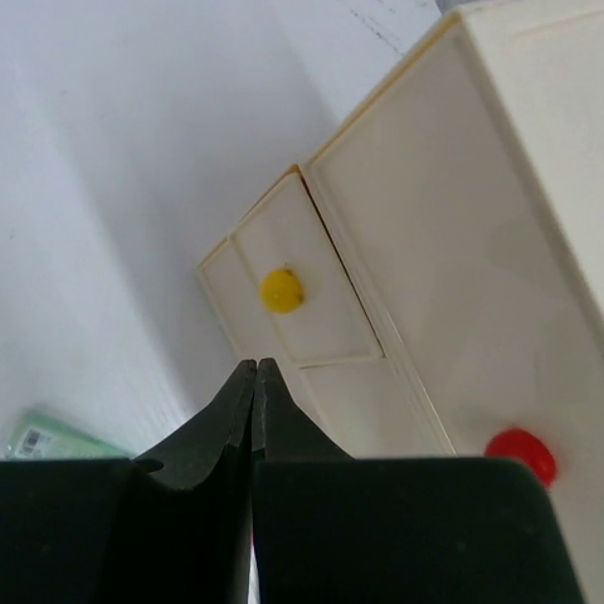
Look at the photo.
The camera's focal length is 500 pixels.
**Question:** I need the width of the yellow knob near [281, 288]. In inches, please.
**Answer:** 0.7 inches

**Question:** Please determine how far apart the yellow knob near [281, 288] and the red knob near [516, 443] are.
[A] 8.8 inches
[B] 4.2 inches
**Answer:** B

